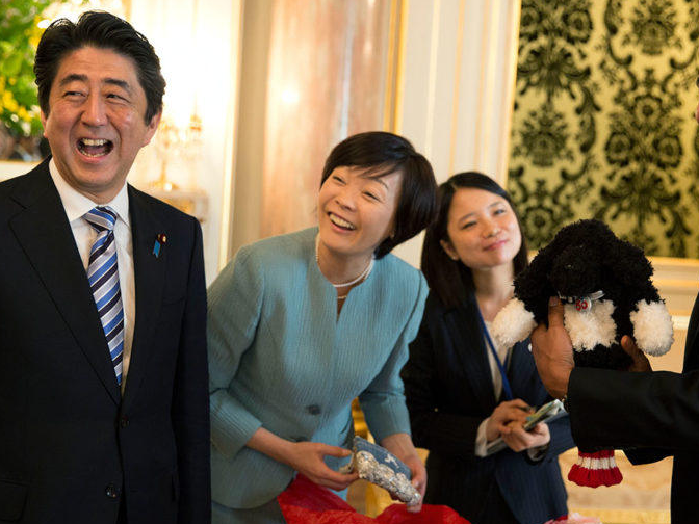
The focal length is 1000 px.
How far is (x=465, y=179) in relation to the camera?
2.83 m

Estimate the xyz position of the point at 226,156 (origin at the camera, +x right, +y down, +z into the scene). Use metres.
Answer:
(-0.63, -0.54, 5.20)

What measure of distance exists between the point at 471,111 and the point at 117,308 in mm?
3991

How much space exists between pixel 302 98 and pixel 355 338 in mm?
2930

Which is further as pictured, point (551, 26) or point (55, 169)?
point (551, 26)

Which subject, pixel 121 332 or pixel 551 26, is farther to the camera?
pixel 551 26

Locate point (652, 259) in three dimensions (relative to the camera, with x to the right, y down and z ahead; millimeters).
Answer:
(1759, -15, 5733)

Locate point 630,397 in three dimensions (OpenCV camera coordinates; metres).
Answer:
(0.46, 0.22, 1.61)

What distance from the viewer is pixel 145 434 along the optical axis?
175cm

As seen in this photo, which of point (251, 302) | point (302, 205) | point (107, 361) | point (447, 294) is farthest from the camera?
point (302, 205)

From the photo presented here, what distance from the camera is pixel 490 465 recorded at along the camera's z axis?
2613 millimetres

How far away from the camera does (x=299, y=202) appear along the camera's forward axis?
4.90m

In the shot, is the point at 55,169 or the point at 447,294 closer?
the point at 55,169

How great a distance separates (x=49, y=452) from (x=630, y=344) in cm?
104

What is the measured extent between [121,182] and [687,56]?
478 centimetres

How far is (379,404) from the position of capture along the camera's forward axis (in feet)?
7.55

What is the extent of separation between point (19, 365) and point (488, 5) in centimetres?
433

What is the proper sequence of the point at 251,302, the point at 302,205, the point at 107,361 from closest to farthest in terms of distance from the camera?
the point at 107,361 < the point at 251,302 < the point at 302,205

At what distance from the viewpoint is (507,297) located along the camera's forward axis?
9.19 feet

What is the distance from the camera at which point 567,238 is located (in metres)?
1.87

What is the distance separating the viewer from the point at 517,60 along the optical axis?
5.61 metres

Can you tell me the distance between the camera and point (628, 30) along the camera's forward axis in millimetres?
5806

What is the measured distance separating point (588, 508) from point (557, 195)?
229 cm
